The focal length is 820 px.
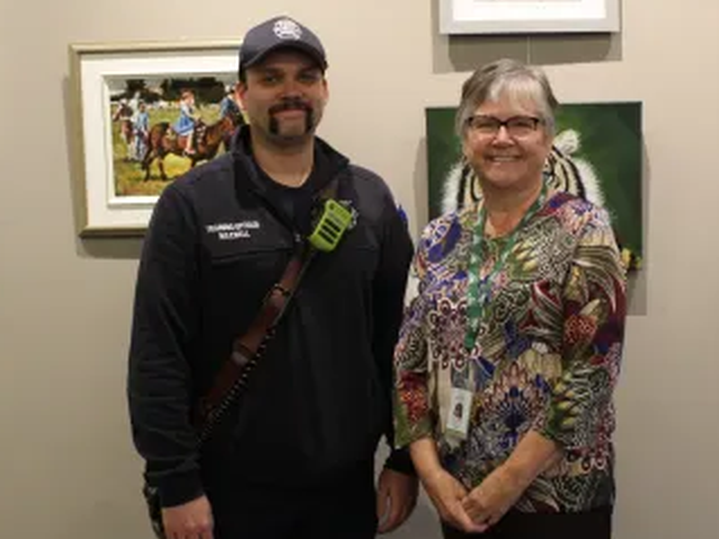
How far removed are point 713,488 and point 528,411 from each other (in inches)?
33.4

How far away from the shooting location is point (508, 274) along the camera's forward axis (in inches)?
50.2

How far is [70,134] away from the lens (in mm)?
1812

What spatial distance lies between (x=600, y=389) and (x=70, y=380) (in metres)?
1.20

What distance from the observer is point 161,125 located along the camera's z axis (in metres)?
1.79

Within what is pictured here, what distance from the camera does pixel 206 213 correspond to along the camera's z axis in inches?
55.6

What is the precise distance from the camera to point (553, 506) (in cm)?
130

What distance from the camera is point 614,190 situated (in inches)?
69.7

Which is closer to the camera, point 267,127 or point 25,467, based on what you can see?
point 267,127

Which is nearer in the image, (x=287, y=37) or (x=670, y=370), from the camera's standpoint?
(x=287, y=37)

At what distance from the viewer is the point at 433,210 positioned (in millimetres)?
1795

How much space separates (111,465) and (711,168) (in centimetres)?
151

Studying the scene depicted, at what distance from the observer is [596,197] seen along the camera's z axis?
5.82 ft

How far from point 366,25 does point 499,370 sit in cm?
87

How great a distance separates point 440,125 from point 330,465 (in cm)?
77

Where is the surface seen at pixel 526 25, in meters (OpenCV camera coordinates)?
(0.36, -0.53, 1.73)

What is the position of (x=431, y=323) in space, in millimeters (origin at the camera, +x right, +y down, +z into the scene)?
(119, 87, 1348)

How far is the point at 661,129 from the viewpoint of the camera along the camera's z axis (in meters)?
1.78

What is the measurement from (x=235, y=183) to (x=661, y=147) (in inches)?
37.9

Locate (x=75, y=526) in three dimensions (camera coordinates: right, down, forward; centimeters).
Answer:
(-65, 59, 193)

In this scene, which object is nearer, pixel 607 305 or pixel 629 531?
pixel 607 305
